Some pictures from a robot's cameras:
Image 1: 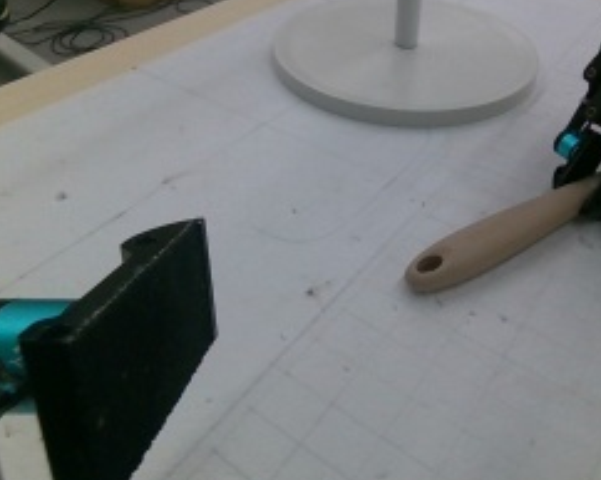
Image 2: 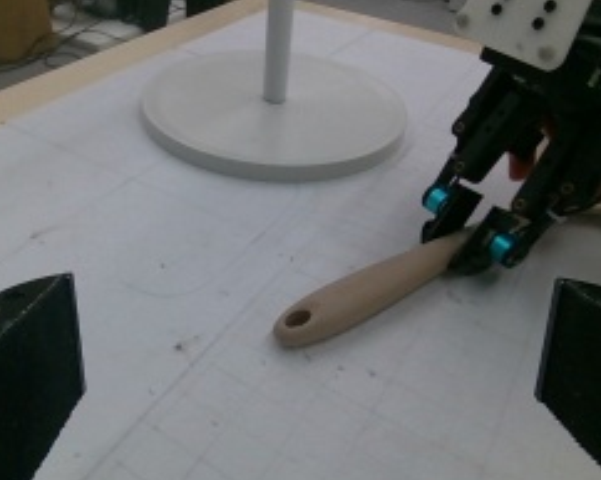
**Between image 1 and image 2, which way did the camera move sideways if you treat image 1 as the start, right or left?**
right

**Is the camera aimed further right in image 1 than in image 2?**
no

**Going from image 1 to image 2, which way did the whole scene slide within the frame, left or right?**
left

